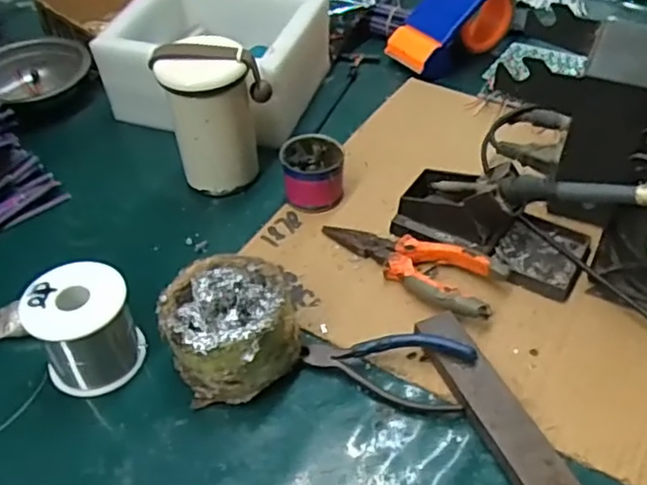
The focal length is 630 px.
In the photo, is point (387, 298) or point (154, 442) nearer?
point (154, 442)

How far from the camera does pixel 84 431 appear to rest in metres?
0.430

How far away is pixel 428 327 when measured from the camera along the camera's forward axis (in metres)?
0.456

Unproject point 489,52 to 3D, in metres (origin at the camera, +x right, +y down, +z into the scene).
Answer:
(0.205, -0.234, 0.780)

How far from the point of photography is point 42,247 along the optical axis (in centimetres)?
56.7

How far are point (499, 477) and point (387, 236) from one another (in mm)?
217

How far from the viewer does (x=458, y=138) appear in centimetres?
63.5

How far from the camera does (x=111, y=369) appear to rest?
449 mm

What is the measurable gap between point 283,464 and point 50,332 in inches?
6.77

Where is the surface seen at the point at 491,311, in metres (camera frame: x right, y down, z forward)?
(0.126, 0.051, 0.474)

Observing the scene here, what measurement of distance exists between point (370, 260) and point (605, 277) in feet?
0.590

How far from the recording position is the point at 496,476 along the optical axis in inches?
15.31

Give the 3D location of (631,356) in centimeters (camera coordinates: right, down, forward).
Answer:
(21.7, 8.0, 44.4)

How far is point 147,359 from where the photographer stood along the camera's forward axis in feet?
1.537

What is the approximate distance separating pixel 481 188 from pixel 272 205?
19.7cm

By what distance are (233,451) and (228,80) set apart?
293 mm

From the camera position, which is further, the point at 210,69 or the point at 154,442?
the point at 210,69

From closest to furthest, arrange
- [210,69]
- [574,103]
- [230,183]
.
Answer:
[574,103]
[210,69]
[230,183]

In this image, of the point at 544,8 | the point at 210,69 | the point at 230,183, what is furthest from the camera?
the point at 544,8

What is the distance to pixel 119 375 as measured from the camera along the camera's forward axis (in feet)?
1.493

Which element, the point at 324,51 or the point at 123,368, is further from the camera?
the point at 324,51

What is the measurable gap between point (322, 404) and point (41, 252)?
29.8cm

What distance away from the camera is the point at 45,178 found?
621 millimetres
